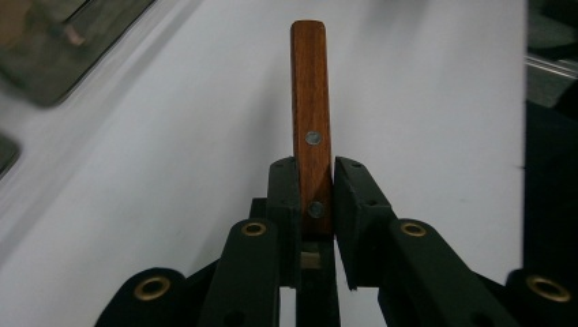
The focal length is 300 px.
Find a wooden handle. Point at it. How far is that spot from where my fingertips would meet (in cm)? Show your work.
Where the fingertips would meet: pixel (314, 183), depth ≈ 11.4 cm
Wooden handle: pixel (311, 135), depth ≈ 9.8 cm
Forward = object depth - fingertip depth = 9.8 - 11.4 = -1.6 cm
Right of the fingertips ≈ -0.2 cm
Down from the fingertips ≈ -1.7 cm
Distance = √(forward² + right² + down²) = √((-1.6)² + (-0.2)² + (-1.7)²) = 2.3 cm
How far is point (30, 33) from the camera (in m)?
0.145
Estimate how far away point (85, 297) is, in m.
0.131
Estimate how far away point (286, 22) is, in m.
0.216
